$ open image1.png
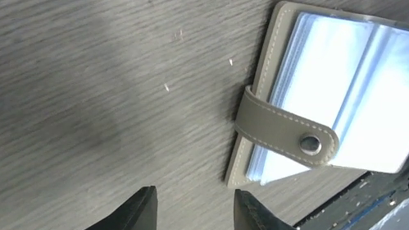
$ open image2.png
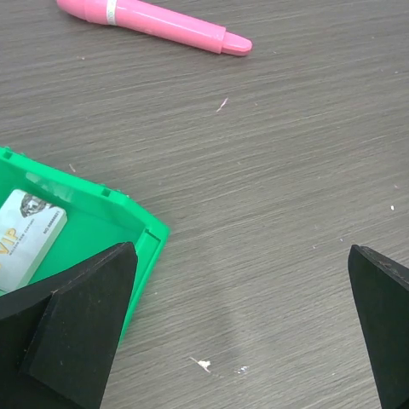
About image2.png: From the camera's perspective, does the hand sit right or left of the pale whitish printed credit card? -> right
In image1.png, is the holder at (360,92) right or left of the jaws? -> right
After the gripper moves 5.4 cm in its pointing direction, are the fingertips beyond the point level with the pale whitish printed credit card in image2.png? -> no
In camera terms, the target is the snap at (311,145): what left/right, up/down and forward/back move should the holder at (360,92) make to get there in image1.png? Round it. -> left 5 cm; down 3 cm; back 6 cm
